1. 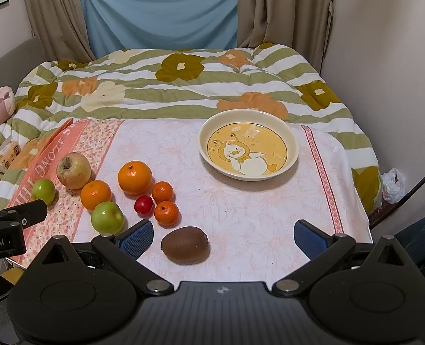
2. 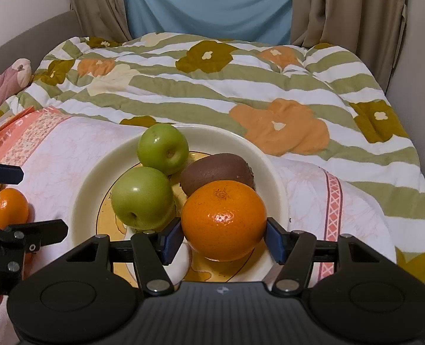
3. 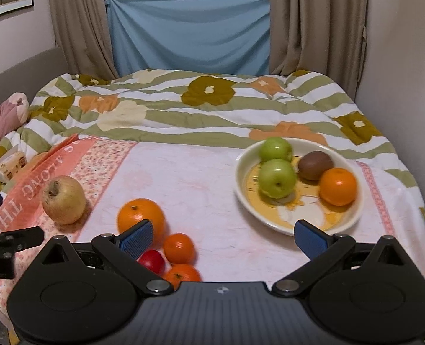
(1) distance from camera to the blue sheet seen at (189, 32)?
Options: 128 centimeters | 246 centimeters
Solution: 128 centimeters
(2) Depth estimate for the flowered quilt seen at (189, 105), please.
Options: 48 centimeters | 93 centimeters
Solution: 93 centimeters
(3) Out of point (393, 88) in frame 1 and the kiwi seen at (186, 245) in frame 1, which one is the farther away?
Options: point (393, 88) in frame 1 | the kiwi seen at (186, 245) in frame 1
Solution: point (393, 88) in frame 1
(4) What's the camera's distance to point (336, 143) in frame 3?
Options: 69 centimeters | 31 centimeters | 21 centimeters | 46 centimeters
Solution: 69 centimeters
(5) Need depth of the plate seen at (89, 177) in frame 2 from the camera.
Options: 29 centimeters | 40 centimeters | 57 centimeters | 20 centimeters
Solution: 20 centimeters
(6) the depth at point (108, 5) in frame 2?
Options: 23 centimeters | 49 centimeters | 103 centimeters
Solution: 103 centimeters
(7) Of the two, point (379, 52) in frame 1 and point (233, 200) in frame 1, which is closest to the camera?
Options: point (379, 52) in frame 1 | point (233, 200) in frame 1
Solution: point (233, 200) in frame 1
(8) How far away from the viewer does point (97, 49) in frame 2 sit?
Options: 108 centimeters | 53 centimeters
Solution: 108 centimeters
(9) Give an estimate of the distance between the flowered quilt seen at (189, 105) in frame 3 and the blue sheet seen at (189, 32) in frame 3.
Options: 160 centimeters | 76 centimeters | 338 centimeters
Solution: 76 centimeters
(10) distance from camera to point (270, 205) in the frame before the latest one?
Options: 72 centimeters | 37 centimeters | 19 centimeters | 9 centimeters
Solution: 19 centimeters
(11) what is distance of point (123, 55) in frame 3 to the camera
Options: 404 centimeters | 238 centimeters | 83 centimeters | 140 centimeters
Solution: 140 centimeters
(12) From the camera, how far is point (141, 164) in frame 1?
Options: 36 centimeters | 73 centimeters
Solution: 36 centimeters
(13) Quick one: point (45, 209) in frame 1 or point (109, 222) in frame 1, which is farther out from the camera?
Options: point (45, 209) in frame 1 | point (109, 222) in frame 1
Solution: point (109, 222) in frame 1
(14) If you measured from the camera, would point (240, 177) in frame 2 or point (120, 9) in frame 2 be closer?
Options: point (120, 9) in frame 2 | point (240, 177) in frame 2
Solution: point (240, 177) in frame 2
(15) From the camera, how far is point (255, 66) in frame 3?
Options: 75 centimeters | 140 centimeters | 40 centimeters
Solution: 140 centimeters
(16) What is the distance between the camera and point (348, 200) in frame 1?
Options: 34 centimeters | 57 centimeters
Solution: 34 centimeters
